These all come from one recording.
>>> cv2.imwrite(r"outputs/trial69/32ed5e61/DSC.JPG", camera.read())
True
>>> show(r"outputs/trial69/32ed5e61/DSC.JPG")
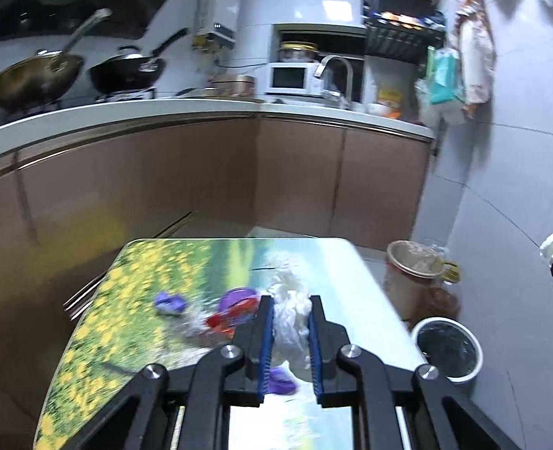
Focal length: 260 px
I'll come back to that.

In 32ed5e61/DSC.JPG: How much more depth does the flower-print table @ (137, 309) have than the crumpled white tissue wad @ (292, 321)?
27.7 cm
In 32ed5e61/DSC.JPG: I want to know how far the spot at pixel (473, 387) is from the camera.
48.6 cm
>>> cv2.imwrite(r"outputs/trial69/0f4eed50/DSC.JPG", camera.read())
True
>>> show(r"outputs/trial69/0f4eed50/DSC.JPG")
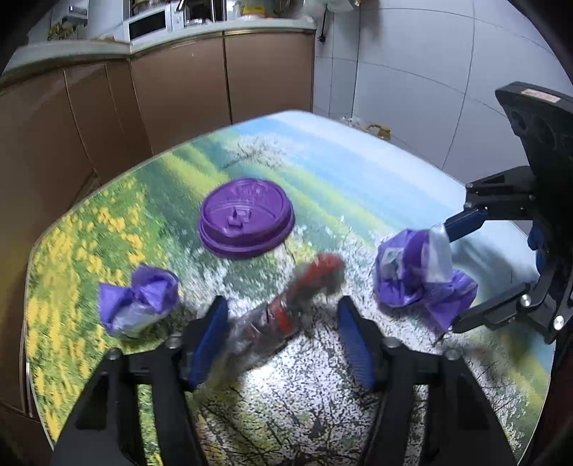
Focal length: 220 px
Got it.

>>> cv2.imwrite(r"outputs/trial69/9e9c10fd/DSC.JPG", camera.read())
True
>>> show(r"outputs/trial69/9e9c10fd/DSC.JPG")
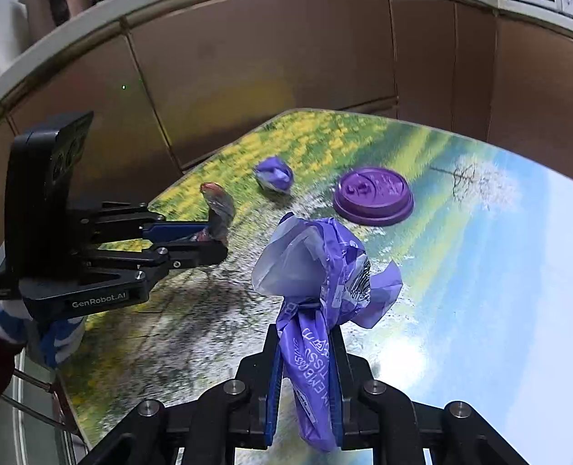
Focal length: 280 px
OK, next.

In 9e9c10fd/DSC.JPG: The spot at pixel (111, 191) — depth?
47.1 cm
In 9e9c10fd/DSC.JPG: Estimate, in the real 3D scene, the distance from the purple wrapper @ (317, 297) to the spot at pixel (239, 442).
6.5 cm
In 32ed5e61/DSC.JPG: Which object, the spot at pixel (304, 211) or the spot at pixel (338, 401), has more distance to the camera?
the spot at pixel (304, 211)
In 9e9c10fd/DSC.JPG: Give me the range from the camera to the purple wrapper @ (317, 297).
11.0 cm
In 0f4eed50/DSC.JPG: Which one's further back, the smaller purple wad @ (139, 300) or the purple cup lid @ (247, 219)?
the purple cup lid
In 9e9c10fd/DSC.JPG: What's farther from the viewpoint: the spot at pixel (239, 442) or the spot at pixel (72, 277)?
the spot at pixel (72, 277)
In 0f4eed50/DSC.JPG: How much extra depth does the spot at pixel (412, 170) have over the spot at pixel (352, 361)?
17.4 cm
